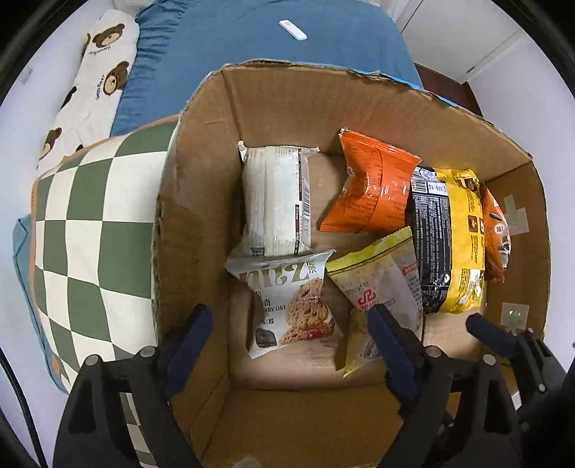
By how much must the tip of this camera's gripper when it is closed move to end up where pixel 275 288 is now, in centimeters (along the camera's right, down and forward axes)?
(-1.1, -0.4, 2.1)

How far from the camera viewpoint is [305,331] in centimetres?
16.1

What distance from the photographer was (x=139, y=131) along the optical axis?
194 mm

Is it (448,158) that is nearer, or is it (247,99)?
(247,99)

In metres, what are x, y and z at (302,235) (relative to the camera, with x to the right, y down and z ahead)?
(0.008, -0.006, 0.168)

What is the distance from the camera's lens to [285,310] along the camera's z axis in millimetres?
150

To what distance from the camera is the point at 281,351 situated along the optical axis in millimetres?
185

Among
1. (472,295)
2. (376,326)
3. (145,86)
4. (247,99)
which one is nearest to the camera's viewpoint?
(376,326)

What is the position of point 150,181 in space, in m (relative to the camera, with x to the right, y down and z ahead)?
(-0.143, -0.063, 0.183)

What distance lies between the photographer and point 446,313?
0.646 feet

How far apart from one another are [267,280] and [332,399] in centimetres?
13.0

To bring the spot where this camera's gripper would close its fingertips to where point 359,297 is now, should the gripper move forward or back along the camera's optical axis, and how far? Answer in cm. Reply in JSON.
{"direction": "forward", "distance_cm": 2.8}

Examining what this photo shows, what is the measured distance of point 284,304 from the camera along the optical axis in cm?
14.9

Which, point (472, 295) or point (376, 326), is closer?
point (376, 326)

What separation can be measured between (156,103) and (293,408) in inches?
33.29

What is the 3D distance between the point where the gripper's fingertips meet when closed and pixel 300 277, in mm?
28

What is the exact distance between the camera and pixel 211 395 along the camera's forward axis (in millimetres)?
127

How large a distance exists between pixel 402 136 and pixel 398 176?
0.04 metres

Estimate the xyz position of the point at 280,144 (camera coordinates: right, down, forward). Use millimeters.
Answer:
(-11, -92, 190)

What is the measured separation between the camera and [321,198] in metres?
0.20

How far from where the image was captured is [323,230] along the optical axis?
191mm

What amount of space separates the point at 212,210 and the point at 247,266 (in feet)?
0.16

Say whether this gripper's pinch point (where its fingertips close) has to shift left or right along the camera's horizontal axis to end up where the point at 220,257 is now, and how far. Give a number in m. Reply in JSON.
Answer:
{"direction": "left", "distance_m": 0.054}

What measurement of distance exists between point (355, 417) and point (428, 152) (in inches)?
9.87

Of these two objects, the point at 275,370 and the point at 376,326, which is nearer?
the point at 376,326

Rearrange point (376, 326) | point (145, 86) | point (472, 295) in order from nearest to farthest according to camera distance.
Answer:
point (376, 326) < point (472, 295) < point (145, 86)

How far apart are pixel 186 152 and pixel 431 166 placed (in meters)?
0.24
